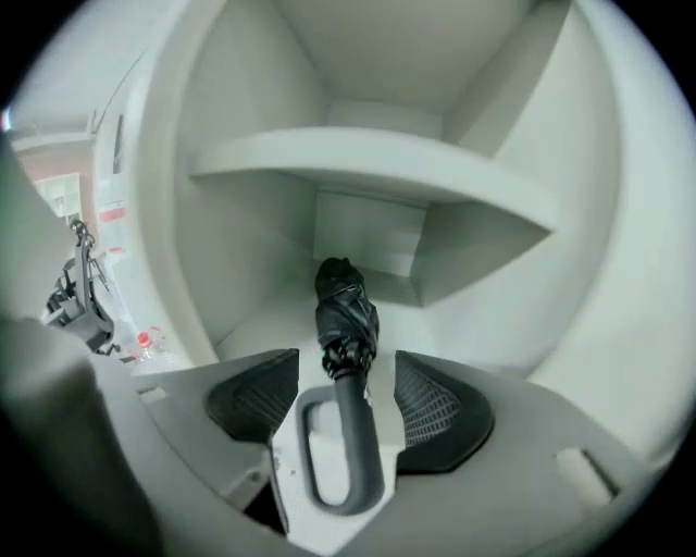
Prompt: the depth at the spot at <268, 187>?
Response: 8.1 in

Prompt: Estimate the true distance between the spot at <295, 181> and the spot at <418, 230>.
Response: 12.0 in

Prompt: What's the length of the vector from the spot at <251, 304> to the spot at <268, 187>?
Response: 6.8 in

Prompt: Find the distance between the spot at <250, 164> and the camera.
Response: 2.9 in

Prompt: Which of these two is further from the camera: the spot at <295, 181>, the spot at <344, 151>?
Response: The spot at <295, 181>

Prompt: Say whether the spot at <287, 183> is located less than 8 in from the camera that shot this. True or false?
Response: False

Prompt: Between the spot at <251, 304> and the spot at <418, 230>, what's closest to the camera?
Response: The spot at <251, 304>

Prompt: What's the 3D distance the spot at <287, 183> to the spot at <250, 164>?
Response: 8.2 in

